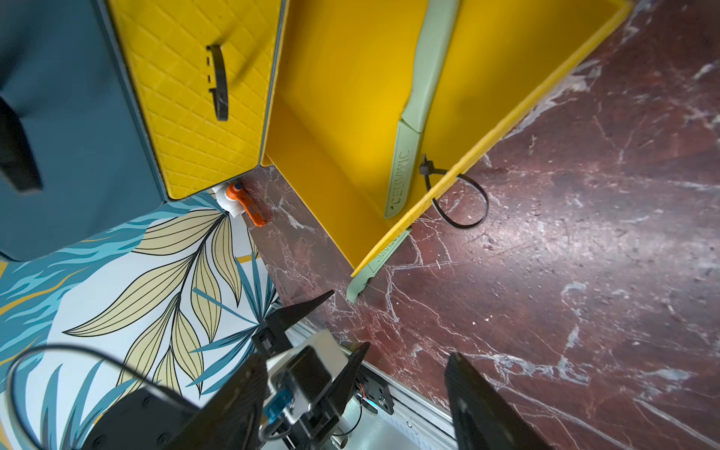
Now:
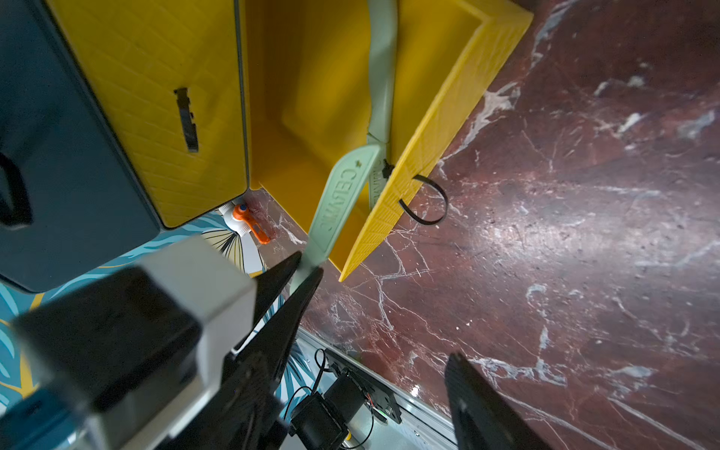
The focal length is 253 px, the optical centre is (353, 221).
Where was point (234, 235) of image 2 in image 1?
[224, 216]
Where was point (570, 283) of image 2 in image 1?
[616, 283]
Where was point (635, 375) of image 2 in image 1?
[670, 378]
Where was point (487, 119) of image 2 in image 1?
[553, 101]
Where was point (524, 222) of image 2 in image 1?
[574, 217]
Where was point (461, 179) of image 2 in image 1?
[508, 166]
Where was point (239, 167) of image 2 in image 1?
[257, 135]
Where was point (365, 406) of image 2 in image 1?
[355, 398]
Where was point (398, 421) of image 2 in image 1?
[390, 412]
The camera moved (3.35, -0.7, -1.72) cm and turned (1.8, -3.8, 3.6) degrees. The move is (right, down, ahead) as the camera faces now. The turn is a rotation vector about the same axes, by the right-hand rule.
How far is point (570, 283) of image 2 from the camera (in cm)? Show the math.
Same point in image 1: (616, 283)
Lens distortion: small
With the camera's turn undone = (616, 283) rotated by (-1.8, 3.8, -3.6) degrees = (660, 278)
Shift in x = 660 - 570 = 90 px
Pixels from centre = 660 - 353 = 307 px
Depth = (focal length · move right - pixels from centre · move ahead) / shift = (253 · 3.35 - 307 · (-1.72)) / 90 = (847.55 - (-528.04)) / 90 = 1375.59 / 90 = 15.3 cm
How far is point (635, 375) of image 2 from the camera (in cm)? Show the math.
Same point in image 1: (670, 378)
Lens distortion: small, but non-square pixels can throw off triangulation
Estimated depth ≈ 15.1 cm
